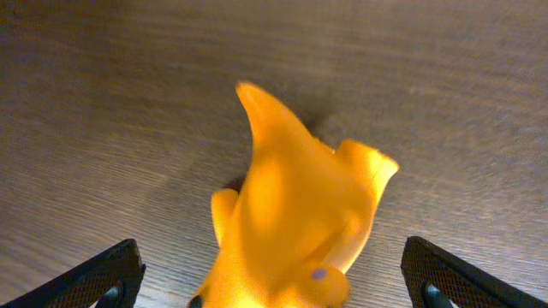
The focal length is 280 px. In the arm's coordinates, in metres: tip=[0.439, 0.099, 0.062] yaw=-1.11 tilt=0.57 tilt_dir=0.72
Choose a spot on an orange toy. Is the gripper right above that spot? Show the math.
Orange toy: at (294, 225)
Going straight down, the gripper lands at: (276, 246)
Error right in the image: about 0.006 m
Error up in the image: about 0.008 m
Image right, in the arm's axes = (cos(yaw), sin(yaw)) = (cos(-1.11), sin(-1.11)) = (0.445, -0.896)
Image up, in the arm's axes = (-sin(yaw), cos(yaw)) = (0.896, 0.445)
Move = error right * image right + error up * image up = 0.006 * (0.445, -0.896) + 0.008 * (0.896, 0.445) = (0.010, -0.002) m
Target = tip + move = (0.439, 0.099) + (0.010, -0.002) = (0.449, 0.097) m
Length of the move = sqrt(0.010^2 + (-0.002)^2) = 0.010 m
Lined up (within 0.02 m)? 0.010 < 0.02, so yes
